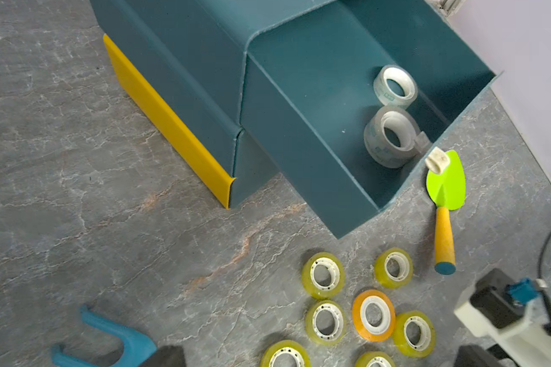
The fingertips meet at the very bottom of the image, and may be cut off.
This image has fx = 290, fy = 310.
Along the approach direction, how far is the toy trowel past the fingertips? about 357 millimetres
By how much, and which way, is the yellow strip at column 136, row 85 off to the side of the gripper? left by 190 millimetres
What left-right shift would put the TCP in line with the toy trowel? right by 211 millimetres
Suppose you drive the end effector forward by 200 millimetres. Would you still come up short of the yellow strip at column 136, row 85? yes
